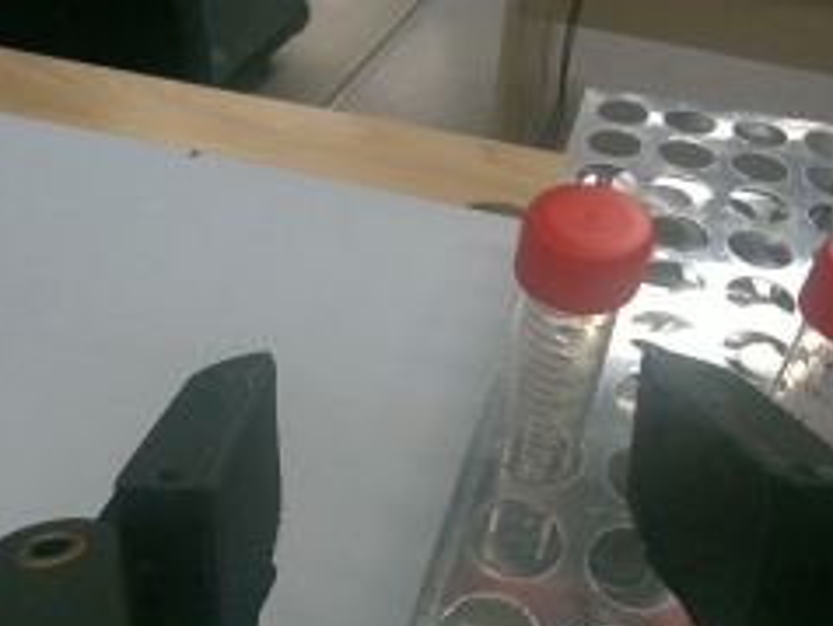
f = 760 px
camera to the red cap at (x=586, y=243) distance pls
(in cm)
11.6 centimetres
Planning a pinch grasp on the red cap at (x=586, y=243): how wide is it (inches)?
0.8 inches
